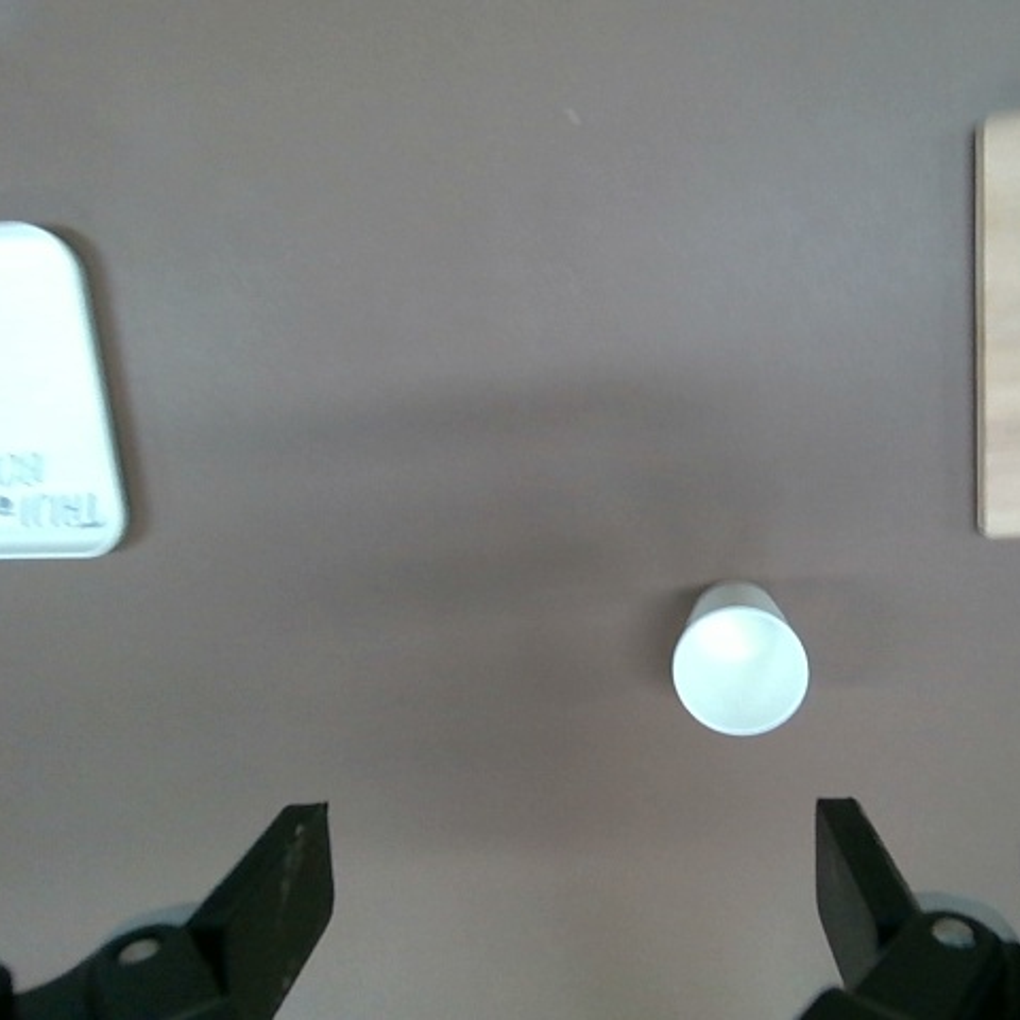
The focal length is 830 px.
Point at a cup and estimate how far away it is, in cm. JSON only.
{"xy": [738, 668], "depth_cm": 48.9}
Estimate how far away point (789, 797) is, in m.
0.563
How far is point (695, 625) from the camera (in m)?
0.466
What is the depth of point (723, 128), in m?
0.472
